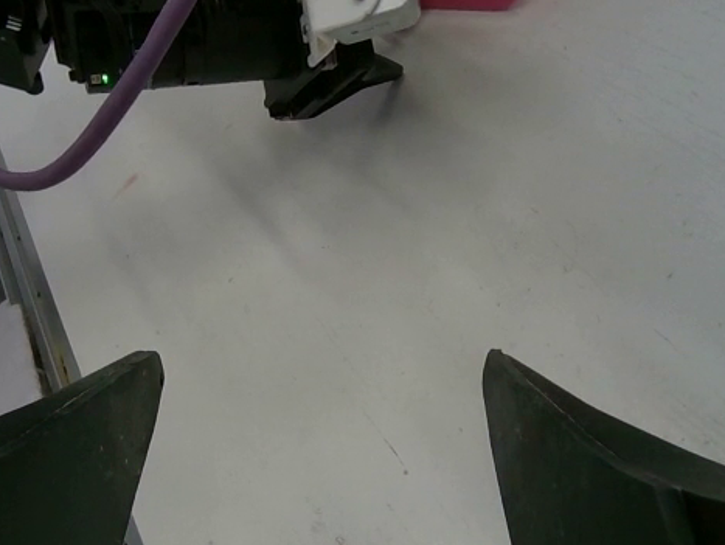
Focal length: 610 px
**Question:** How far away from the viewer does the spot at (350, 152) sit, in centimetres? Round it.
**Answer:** approx. 42 cm

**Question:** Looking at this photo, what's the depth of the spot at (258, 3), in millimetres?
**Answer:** approx. 310 mm

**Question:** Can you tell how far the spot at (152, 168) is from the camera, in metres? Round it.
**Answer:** approx. 0.51 m

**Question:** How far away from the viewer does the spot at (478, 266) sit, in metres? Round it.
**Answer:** approx. 0.34 m

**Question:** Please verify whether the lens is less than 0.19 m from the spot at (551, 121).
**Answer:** no

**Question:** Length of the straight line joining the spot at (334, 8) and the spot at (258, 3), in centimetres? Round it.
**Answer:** approx. 6 cm

